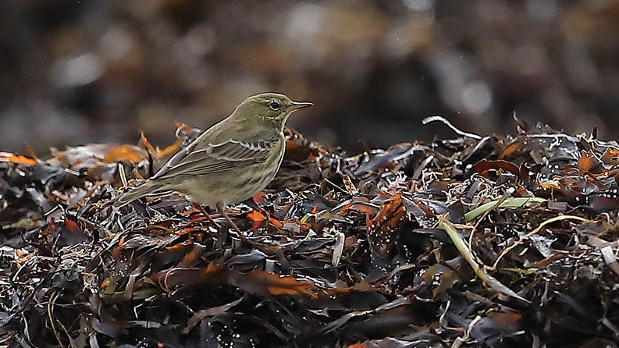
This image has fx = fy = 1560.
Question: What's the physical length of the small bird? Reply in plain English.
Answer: Somewhere around 0.162 m.

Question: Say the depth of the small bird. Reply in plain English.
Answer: That's 1.143 m.

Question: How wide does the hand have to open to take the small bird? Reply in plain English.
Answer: Approximately 0.059 m.

